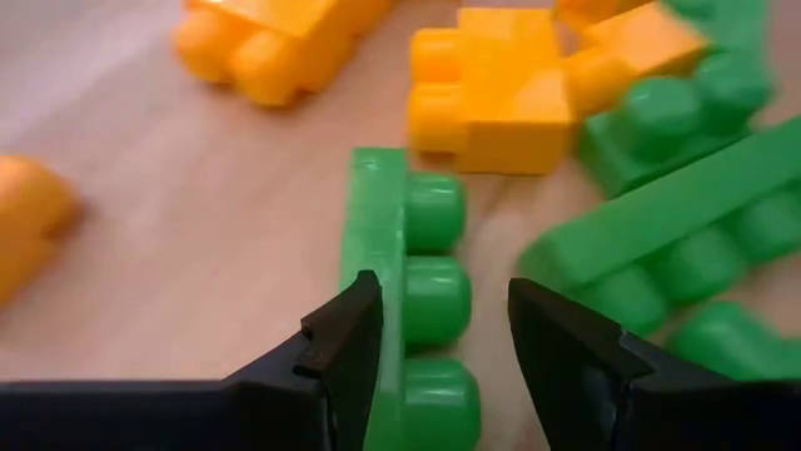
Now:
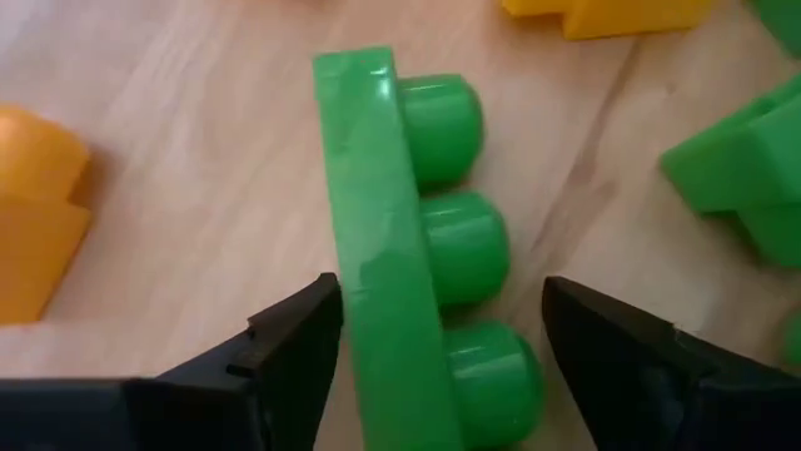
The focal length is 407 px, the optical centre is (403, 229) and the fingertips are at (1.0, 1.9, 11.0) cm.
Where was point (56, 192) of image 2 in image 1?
[37, 223]
